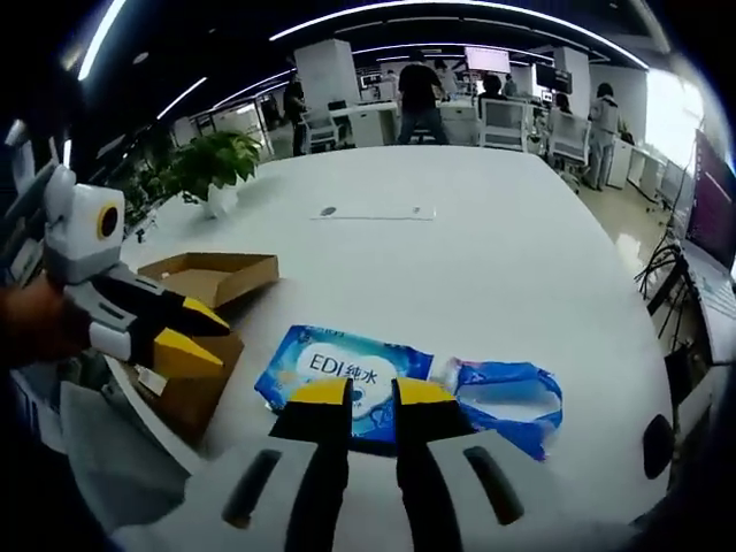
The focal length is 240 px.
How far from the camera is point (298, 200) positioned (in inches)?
26.15

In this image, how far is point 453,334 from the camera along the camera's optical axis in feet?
0.933

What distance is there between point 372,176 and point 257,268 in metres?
0.499

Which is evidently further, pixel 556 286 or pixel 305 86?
pixel 305 86

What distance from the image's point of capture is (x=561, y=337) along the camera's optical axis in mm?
238

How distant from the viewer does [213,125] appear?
439.3 centimetres

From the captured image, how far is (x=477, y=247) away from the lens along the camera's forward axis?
1.293ft

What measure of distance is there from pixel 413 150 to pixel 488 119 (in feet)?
5.407

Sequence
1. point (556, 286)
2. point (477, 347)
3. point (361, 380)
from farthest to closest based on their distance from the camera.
1. point (556, 286)
2. point (477, 347)
3. point (361, 380)

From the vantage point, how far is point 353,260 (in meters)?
0.422

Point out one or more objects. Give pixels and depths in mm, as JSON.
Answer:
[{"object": "thin white strip", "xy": [373, 212], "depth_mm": 537}, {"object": "pack", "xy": [345, 370], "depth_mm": 236}, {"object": "potted plant", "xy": [213, 166], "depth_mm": 587}, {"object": "box", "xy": [207, 288], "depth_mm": 343}, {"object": "table", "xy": [506, 266], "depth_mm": 350}]

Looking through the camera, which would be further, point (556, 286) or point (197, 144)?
point (197, 144)

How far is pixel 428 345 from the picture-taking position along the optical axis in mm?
280

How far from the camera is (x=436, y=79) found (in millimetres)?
1910

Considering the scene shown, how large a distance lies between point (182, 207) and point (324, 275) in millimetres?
1183

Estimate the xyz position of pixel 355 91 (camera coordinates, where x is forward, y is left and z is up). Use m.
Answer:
(4.195, 0.280, 3.922)

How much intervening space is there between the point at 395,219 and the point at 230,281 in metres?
0.346

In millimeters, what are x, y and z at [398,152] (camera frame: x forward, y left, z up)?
(869, -117, 472)
